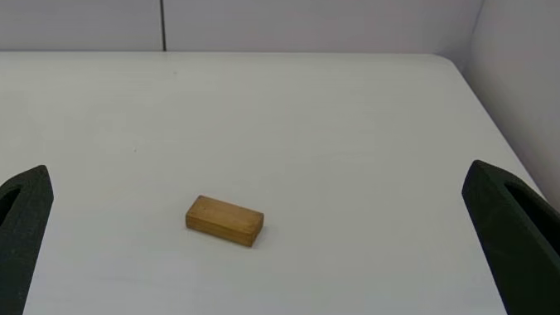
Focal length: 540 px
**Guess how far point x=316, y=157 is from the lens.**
Approx. 54 cm.

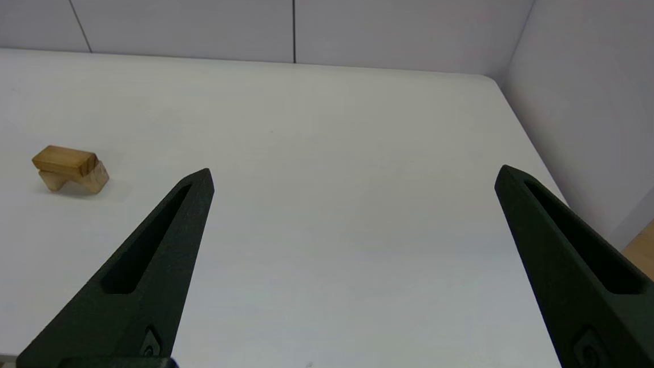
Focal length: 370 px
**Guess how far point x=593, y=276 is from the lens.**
Approx. 8 cm.

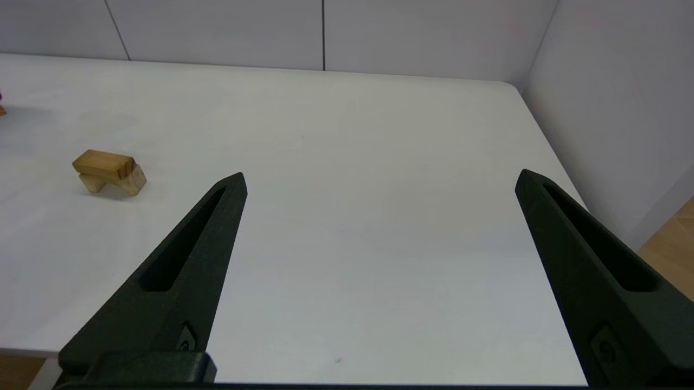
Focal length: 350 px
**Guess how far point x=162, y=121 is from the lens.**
Approx. 56 cm.

